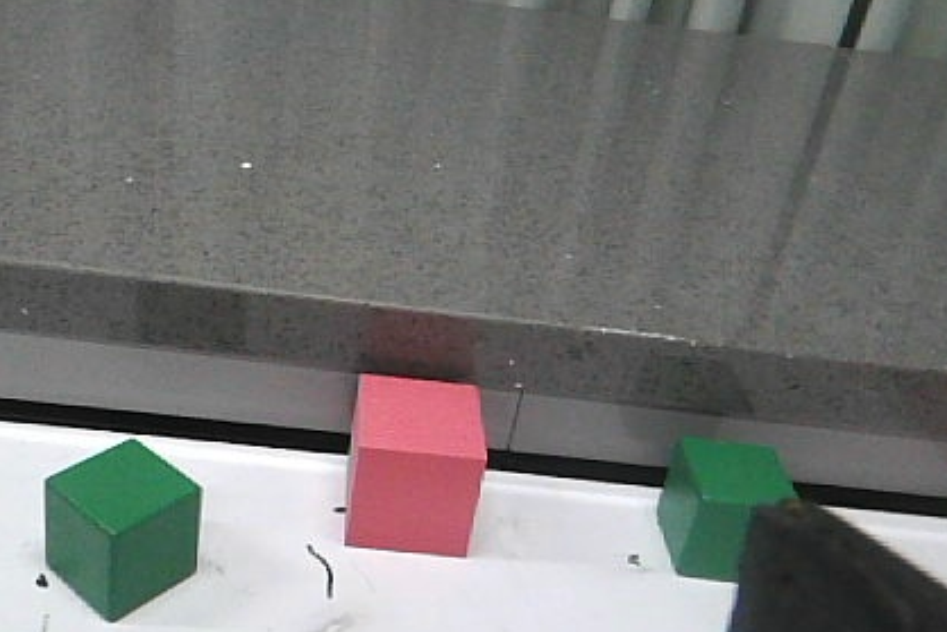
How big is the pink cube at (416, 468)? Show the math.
Actual size ≈ 8.0 cm
Edge pixels: (408, 549), (425, 382)
Size in pixels = √((425 - 408)² + (549 - 382)²) = 168 px
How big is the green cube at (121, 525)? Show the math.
Actual size ≈ 7.4 cm
Edge pixels: (50, 568), (192, 483)
Size in pixels = √((192 - 50)² + (568 - 483)²) = 165 px
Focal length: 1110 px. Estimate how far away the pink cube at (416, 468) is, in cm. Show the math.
Distance from the camera = focal length · actual size / size in pixels = 1110 · 8.0 / 168 = 52.9 cm
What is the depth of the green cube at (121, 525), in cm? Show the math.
Distance from the camera = focal length · actual size / size in pixels = 1110 · 7.4 / 165 = 49.8 cm
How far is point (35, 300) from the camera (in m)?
0.55
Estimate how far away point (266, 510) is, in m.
0.54
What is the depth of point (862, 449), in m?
0.58
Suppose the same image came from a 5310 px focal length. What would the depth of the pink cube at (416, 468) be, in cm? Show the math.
Distance from the camera = focal length · actual size / size in pixels = 5310 · 8.0 / 168 = 252.9 cm
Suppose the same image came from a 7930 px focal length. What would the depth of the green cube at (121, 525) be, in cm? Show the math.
Distance from the camera = focal length · actual size / size in pixels = 7930 · 7.4 / 165 = 355.6 cm
